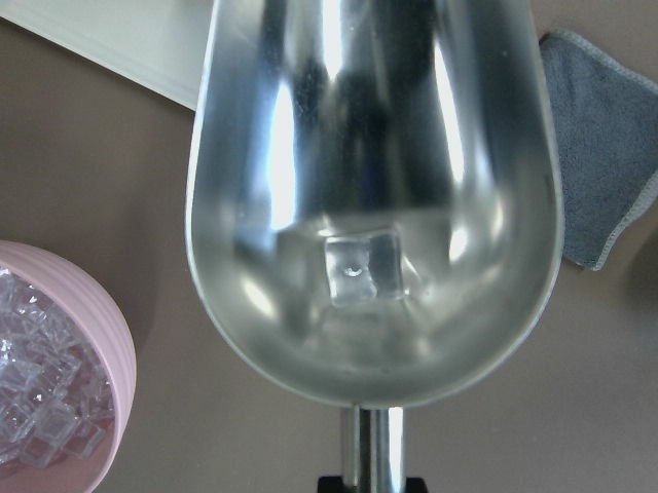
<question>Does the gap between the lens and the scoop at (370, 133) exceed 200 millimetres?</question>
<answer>No</answer>
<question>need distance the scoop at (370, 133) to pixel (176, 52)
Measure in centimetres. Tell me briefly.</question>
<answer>The scoop at (370, 133) and pixel (176, 52) sit about 22.3 centimetres from each other.</answer>
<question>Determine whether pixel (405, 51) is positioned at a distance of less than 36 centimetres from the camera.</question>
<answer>Yes</answer>
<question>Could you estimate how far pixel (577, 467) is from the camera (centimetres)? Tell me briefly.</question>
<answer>The distance between the lens and pixel (577, 467) is 39.8 centimetres.</answer>
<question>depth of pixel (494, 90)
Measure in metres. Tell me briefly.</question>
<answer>The z-distance from the camera to pixel (494, 90) is 0.161 metres.</answer>
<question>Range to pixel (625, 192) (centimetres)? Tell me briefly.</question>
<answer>Pixel (625, 192) appears at a camera distance of 33.0 centimetres.</answer>
